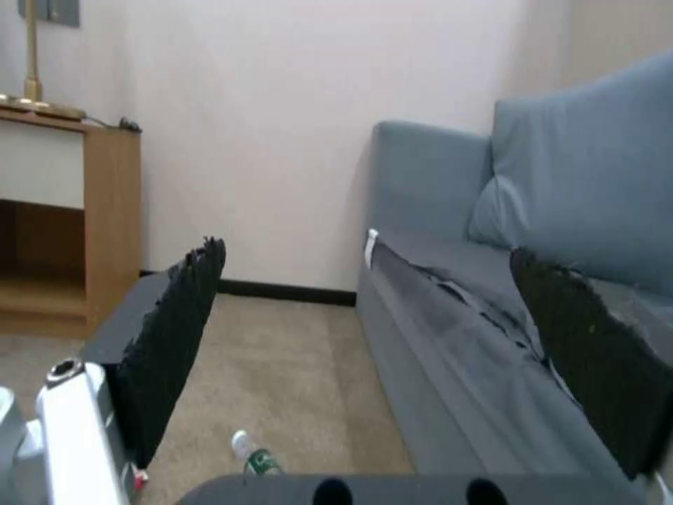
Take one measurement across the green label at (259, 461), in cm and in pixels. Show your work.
Real size ≈ 5.0 cm
Edge pixels: (246, 464), (275, 459)
Size in pixels = √((275 − 246)² + (464 − 459)²) = 29 px
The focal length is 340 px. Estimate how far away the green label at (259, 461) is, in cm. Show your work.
Distance from the camera = focal length × real size / size in pixels = 340 × 5.0 / 29 = 58.6 cm
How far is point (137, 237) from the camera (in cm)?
117.9
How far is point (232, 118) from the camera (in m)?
1.265
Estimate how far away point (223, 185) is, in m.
1.295
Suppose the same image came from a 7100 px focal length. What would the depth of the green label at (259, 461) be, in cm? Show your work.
Distance from the camera = focal length × real size / size in pixels = 7100 × 5.0 / 29 = 1224.1 cm
